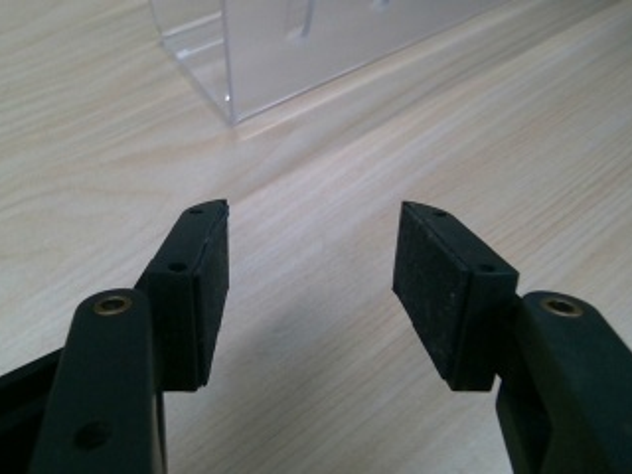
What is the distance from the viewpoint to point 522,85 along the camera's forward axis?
0.20 meters

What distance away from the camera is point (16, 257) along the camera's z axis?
0.436ft

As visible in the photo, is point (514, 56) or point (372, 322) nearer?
point (372, 322)

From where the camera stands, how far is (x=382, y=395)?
0.404 feet

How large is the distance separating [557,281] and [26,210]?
183 mm

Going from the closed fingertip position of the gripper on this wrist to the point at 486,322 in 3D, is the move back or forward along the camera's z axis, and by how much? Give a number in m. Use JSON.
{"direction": "back", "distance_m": 0.040}

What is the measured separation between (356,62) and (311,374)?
141mm

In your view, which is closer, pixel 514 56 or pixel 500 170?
pixel 500 170

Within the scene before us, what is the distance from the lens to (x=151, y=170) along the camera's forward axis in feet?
0.51

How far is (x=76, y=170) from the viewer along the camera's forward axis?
0.15 meters

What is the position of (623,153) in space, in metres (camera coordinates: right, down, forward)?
(0.126, -0.035, 0.184)

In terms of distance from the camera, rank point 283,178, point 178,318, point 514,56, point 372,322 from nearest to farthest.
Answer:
point 178,318
point 372,322
point 283,178
point 514,56

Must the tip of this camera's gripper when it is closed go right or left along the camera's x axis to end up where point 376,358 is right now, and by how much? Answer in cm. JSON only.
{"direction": "right", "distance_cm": 2.0}

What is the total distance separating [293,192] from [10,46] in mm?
149

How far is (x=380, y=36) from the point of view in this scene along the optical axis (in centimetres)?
20.0

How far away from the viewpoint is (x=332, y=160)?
16.7cm

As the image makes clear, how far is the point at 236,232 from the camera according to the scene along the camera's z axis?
0.479 ft

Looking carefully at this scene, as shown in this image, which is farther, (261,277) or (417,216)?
(261,277)

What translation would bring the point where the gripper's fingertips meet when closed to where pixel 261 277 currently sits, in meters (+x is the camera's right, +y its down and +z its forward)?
(-0.015, 0.018, 0.031)

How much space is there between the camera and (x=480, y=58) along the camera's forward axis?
0.682 feet

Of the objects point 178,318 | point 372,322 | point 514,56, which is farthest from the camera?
point 514,56

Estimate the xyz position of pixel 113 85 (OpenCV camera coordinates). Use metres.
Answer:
(-0.086, -0.064, 0.176)

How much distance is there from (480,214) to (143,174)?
0.410ft

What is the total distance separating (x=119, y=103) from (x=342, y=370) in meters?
0.14

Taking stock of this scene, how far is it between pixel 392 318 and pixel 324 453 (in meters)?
0.04

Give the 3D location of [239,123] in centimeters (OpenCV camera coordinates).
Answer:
(-3.1, -4.6, 17.2)

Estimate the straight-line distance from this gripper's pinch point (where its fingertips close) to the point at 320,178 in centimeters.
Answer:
5.7
